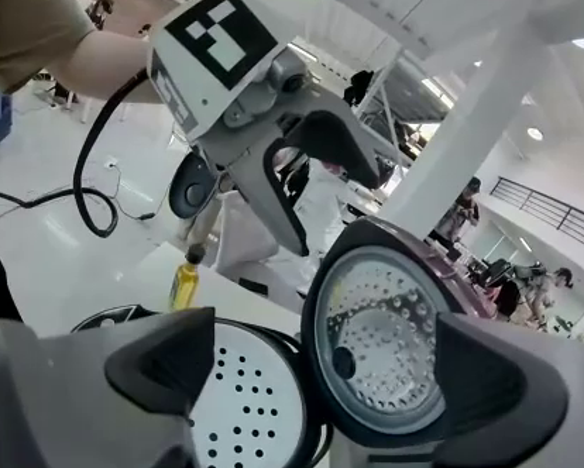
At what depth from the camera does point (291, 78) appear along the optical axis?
117 millimetres

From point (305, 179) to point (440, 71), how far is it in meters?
2.037

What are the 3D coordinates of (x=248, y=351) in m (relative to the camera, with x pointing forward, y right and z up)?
(0.343, -0.076, -0.199)

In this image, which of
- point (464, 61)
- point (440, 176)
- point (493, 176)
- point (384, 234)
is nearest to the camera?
point (384, 234)

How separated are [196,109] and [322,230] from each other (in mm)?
1777

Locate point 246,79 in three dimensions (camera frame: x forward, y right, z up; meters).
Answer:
(0.105, -0.029, 0.088)

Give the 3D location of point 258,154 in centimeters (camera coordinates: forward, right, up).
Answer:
(14.3, -2.4, 5.6)

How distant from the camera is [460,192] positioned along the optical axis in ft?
2.908

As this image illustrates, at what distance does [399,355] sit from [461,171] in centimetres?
107.1

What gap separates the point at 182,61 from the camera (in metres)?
0.089

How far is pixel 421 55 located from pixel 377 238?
2.765 meters

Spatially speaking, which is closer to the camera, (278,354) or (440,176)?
(278,354)

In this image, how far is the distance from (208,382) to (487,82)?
1.501 m

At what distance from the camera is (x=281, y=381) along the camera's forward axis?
0.316 m

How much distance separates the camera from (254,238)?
1142 mm

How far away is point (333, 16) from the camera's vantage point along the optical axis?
210.4cm

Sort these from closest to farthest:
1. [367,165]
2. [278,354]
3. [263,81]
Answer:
[263,81] < [367,165] < [278,354]

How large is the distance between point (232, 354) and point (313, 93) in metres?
0.386

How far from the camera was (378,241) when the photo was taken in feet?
0.733

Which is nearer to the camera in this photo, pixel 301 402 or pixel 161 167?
pixel 301 402

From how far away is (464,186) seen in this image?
868 mm

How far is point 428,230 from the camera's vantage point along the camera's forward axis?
100.9cm
